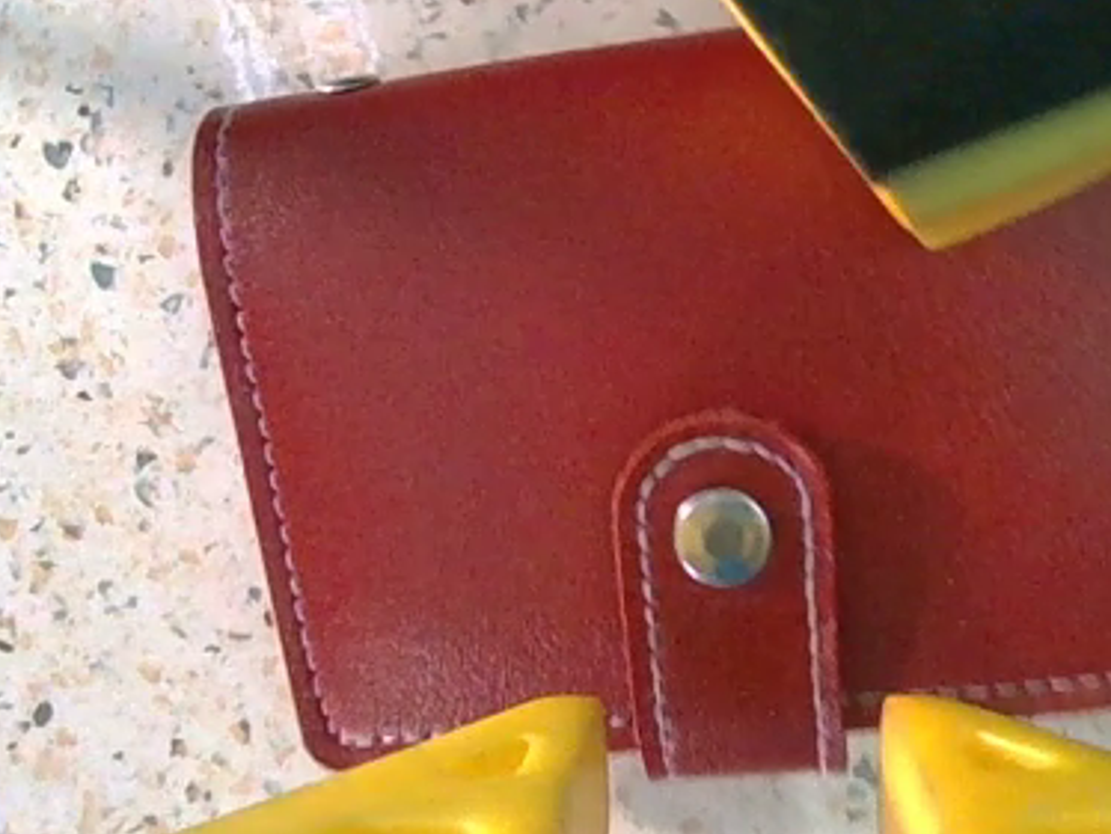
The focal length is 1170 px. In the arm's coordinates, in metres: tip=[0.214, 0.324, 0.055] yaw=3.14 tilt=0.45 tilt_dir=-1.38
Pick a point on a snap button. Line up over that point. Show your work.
Snap button: at (720, 538)
Spot straight below the gripper: (760, 665)
Error right in the image ≈ -0.004 m
Error up in the image ≈ 0.013 m
Image right, in the arm's axes = (cos(yaw), sin(yaw)) = (cos(3.14), sin(3.14)) = (-1.000, 0.002)
Image up, in the arm's axes = (-sin(yaw), cos(yaw)) = (-0.002, -1.000)
Move = error right × image right + error up × image up = -0.004 × (-1.000, 0.002) + 0.013 × (-0.002, -1.000) = (0.004, -0.013) m
Goal = tip + move = (0.214, 0.324) + (0.004, -0.013) = (0.218, 0.311) m
Distance to move = √(0.004² + (-0.013)²) = 0.014 m
Lined up before the move (within 0.02 m)? 0.014 < 0.02, so yes
